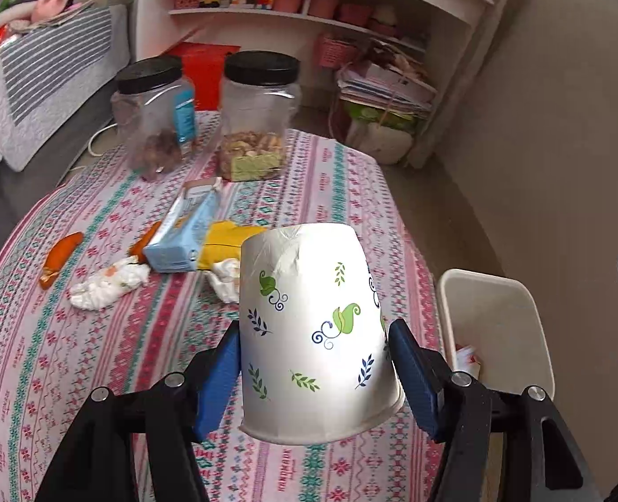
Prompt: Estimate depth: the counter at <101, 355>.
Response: 196 millimeters

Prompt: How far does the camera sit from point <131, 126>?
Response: 274 millimeters

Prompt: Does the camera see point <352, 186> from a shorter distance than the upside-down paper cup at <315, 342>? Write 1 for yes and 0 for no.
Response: 0

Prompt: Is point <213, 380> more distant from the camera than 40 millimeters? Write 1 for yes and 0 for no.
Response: 1

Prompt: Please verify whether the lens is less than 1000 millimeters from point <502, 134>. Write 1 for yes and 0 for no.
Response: 1

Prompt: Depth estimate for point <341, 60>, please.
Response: 842 millimeters

